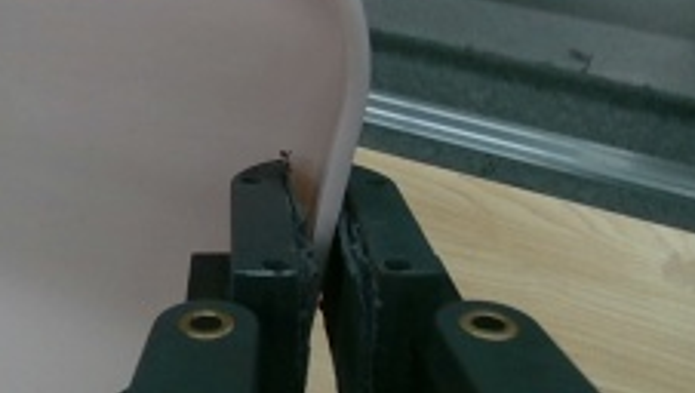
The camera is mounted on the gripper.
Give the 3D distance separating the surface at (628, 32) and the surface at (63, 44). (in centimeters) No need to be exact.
about 159 cm

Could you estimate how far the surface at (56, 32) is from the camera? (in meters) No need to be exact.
about 0.12 m

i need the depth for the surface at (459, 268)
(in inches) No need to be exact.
about 14 in

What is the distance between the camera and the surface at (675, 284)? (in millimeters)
about 377 mm

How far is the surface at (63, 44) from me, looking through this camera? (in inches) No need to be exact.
about 5 in

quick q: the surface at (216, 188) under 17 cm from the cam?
yes

